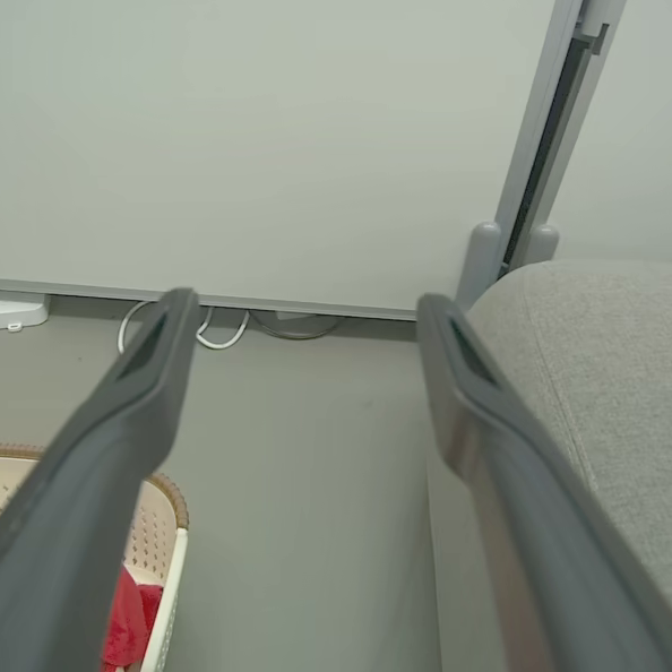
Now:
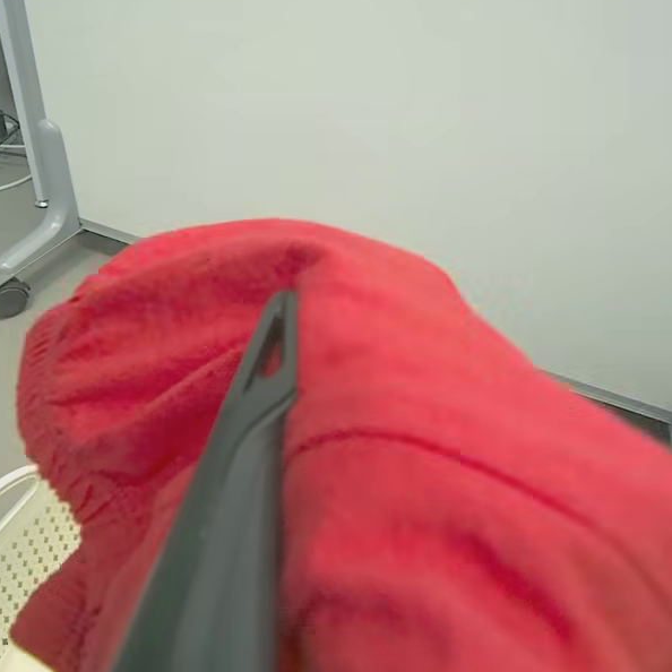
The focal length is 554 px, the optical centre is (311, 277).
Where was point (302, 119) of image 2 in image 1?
[75, 123]
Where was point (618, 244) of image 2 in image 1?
[366, 183]
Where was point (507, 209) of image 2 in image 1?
[274, 171]
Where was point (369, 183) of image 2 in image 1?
[152, 172]
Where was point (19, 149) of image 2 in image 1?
out of view
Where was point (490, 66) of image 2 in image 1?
[225, 50]
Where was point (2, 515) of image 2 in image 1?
out of view
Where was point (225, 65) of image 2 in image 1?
out of view
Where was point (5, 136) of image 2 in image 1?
out of view
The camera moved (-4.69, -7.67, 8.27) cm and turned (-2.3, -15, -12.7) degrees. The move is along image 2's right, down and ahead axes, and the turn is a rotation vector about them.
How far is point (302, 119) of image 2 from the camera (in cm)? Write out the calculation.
In image 1: (75, 123)
Lens distortion: small
Corrected for the turn = (75, 123) rotated by (2.3, 15, 12.7) degrees = (268, 79)
Shift in y = 79 - 119 = -40 px
Pixels from centre = 79 - 277 = -198 px
Depth = (focal length × move down - pixels from centre × move ahead) / shift = (554 × (-7.67) - (-198) × 8.27) / (-40) = (-4249.18 - (-1637.46)) / (-40) = -2611.72 / (-40) = 65.3 cm
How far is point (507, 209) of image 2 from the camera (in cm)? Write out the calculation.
In image 1: (274, 171)
Lens distortion: small
Corrected for the turn = (274, 171) rotated by (2.3, 15, 12.7) degrees = (447, 156)
Shift in x = 447 - 507 = -60 px
Pixels from centre = 447 - 311 = 136 px
Depth = (focal length × move right - pixels from centre × move ahead) / shift = (554 × (-4.69) - 136 × 8.27) / (-60) = (-2598.26 - 1124.72) / (-60) = -3722.98 / (-60) = 62.0 cm
